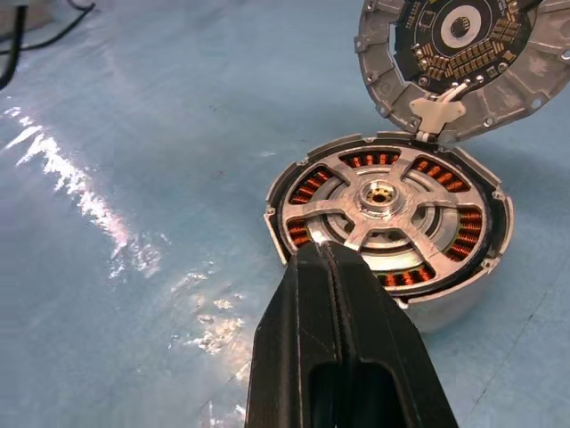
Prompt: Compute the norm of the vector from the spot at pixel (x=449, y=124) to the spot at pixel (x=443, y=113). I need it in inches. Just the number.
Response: 0.2

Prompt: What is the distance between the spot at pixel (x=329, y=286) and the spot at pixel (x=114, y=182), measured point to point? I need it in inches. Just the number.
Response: 8.1

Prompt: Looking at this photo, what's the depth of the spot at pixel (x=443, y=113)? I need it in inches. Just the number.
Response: 6.1

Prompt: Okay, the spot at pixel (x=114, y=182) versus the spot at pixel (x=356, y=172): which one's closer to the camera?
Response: spot at pixel (x=356, y=172)

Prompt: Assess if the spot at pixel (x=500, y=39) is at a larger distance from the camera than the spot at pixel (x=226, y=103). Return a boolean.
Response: False

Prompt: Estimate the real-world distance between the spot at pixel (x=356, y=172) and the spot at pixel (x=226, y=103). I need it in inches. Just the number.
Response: 6.3

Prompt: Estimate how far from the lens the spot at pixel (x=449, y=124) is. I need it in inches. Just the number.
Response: 6.2

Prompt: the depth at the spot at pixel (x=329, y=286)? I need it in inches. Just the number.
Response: 3.0

